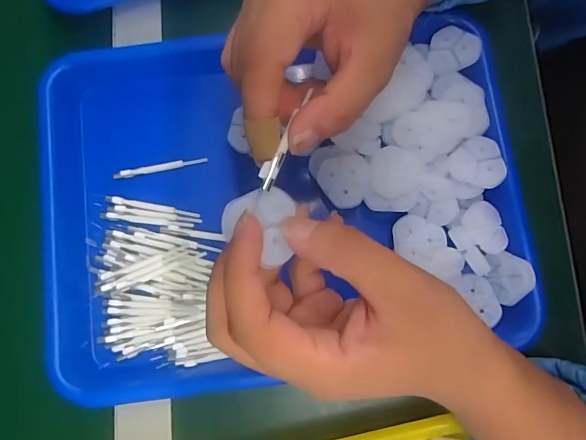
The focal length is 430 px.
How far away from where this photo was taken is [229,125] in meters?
0.327

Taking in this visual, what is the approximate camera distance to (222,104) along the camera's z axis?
0.333 m

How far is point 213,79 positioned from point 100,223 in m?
0.139

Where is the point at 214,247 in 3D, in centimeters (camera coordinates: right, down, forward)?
(-5.8, 2.0, 31.7)

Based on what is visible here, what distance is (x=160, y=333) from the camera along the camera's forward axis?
0.299 metres

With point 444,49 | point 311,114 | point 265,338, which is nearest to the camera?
point 265,338

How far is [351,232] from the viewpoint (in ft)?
0.640

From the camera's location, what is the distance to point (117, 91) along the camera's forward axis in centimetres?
32.4

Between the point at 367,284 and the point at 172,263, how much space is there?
16.5 centimetres

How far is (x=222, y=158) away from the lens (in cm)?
32.7

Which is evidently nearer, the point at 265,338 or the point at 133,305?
the point at 265,338

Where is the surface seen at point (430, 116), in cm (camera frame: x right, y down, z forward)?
(9.4, -7.1, 29.6)

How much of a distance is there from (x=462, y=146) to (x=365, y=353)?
0.598 ft

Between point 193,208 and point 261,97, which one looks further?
point 193,208

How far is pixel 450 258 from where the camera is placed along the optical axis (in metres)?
0.301

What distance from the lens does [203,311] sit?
0.305 m

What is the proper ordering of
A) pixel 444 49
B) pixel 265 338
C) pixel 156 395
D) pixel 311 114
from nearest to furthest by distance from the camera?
pixel 265 338, pixel 311 114, pixel 156 395, pixel 444 49

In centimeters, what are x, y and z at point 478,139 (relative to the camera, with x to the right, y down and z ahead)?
(12.9, -5.6, 30.4)

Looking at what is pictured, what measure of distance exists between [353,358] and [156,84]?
0.831 feet

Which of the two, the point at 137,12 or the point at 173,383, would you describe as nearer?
the point at 173,383

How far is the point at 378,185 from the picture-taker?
297 millimetres

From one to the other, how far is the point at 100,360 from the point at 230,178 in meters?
0.158

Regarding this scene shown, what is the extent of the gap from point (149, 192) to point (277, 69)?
17.1 centimetres
